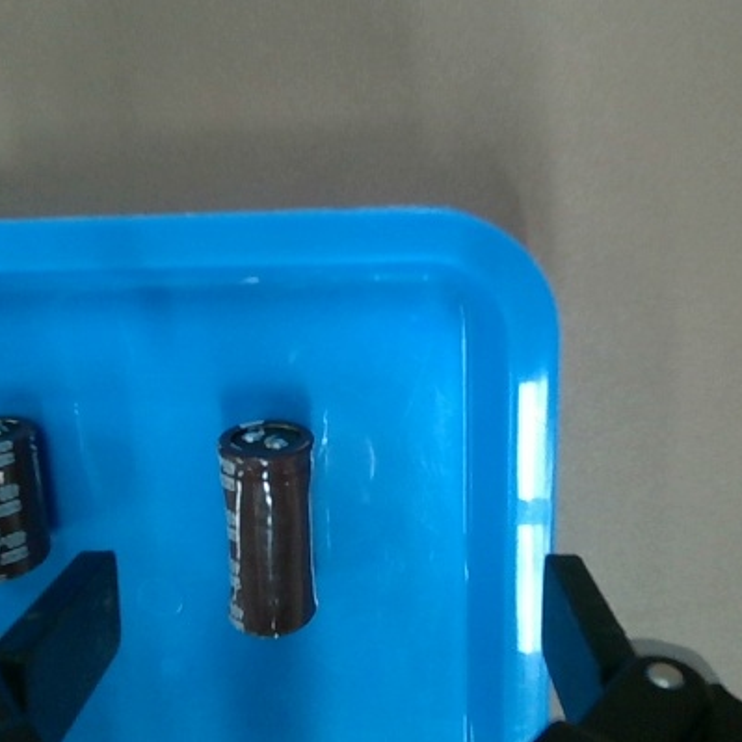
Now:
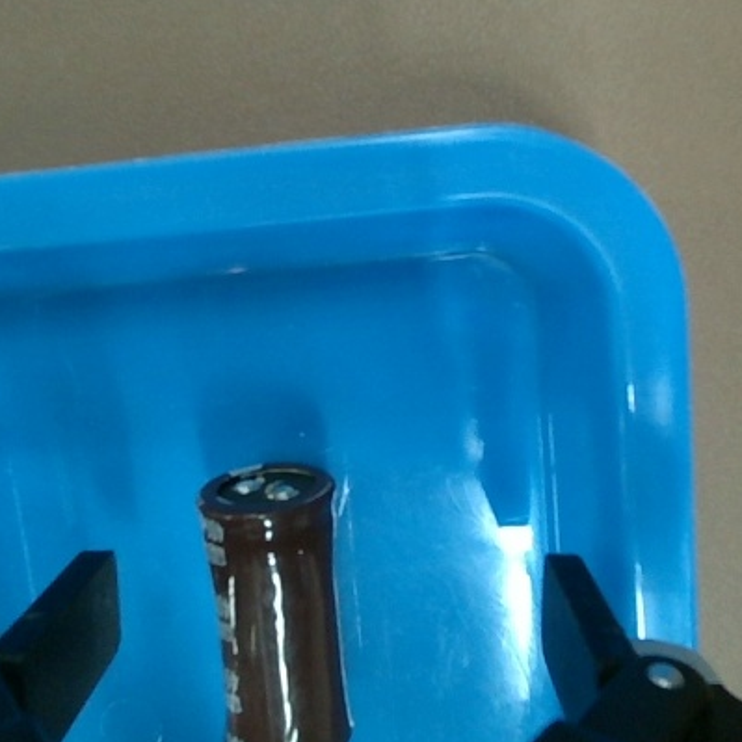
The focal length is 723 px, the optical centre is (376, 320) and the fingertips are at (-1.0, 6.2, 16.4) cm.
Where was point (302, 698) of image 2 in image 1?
[282, 583]
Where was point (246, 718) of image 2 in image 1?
[243, 593]
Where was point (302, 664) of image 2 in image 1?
[283, 561]
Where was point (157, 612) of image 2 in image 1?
[183, 519]
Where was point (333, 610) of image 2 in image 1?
[308, 527]
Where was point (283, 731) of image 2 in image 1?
[268, 604]
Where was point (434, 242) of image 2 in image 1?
[396, 279]
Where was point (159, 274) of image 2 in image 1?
[196, 285]
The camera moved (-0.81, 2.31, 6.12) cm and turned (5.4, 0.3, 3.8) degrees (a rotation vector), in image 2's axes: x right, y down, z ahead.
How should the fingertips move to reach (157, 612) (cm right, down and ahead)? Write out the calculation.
In image 1: (183, 519)
Lens distortion: small
Corrected for the turn = (183, 519) rotated by (-5.4, -0.3, -3.8) degrees = (189, 608)
Parallax in x = 189 - 157 = 32 px
Pixels from centre = 189 - 376 = -187 px
Depth = (focal length * move right - pixels from centre * move ahead) / parallax = (723 * (-0.81) - (-187) * 6.12) / 32 = (-585.63 - (-1144.44)) / 32 = 558.81 / 32 = 17.5 cm
Right of the camera = (x - centre x) * depth / focal length = (157 - 376) * 17.5 / 723 = -5.3 cm
Down from the camera = (y - centre y) * depth / focal length = (612 - 320) * 17.5 / 723 = 7.1 cm
From the fingertips = (right, down, depth) - fingertips = (-5.3, 7.1, 17.5) - (-1.0, 6.2, 16.4) = (-4.3, 0.9, 1.1) cm
Would the fingertips close on that exact spot? maybe
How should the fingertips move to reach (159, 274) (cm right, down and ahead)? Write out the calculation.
In image 1: (196, 285)
Lens distortion: small
Corrected for the turn = (196, 285) rotated by (-5.4, -0.3, -3.8) degrees = (192, 365)
Parallax in y = 365 - 274 = 91 px
Pixels from centre = 365 - 320 = 45 px
Depth = (focal length * move down - pixels from centre * move ahead) / parallax = (723 * 2.31 - 45 * 6.12) / 91 = (1670.13 - 275.4) / 91 = 1394.73 / 91 = 15.3 cm
Right of the camera = (x - centre x) * depth / focal length = (159 - 376) * 15.3 / 723 = -4.6 cm
Down from the camera = (y - centre y) * depth / focal length = (274 - 320) * 15.3 / 723 = -1.0 cm
From the fingertips = (right, down, depth) - fingertips = (-4.6, -1.0, 15.3) - (-1.0, 6.2, 16.4) = (-3.6, -7.2, -1.1) cm
Would the fingertips close on that exact spot? no
